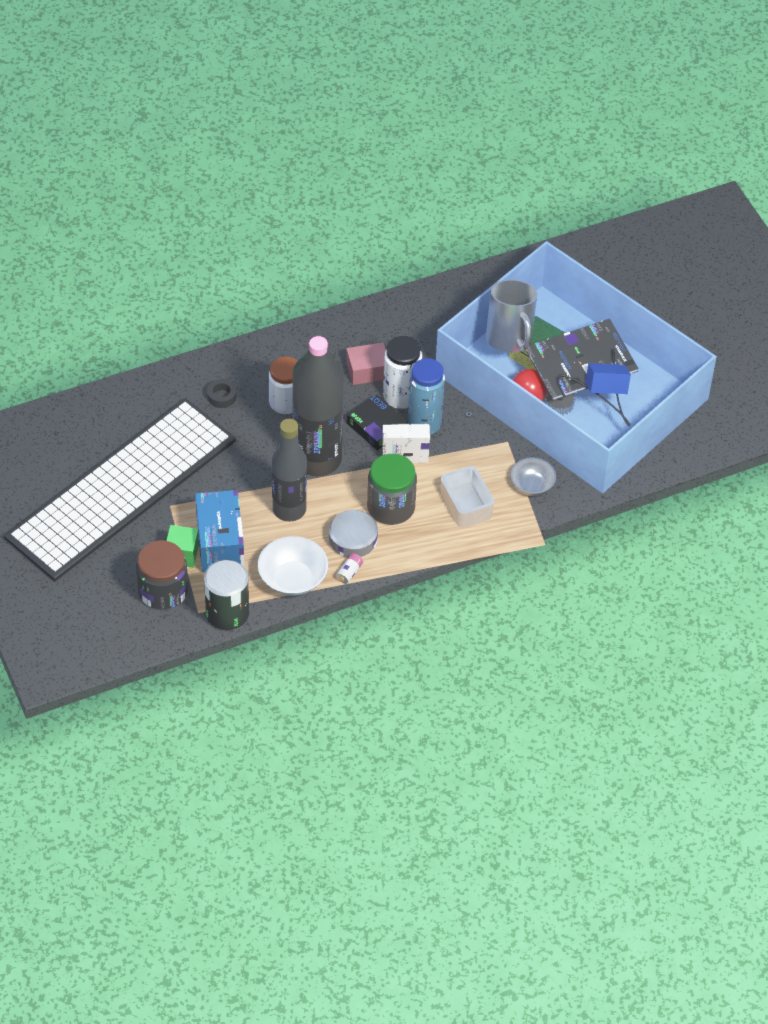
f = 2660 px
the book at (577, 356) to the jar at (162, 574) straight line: 0.87 m
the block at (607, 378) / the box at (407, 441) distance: 0.37 m
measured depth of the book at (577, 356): 4.77 m
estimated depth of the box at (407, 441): 4.69 m
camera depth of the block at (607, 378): 4.70 m
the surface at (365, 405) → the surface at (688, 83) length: 2.03 m
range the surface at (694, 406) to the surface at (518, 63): 1.91 m
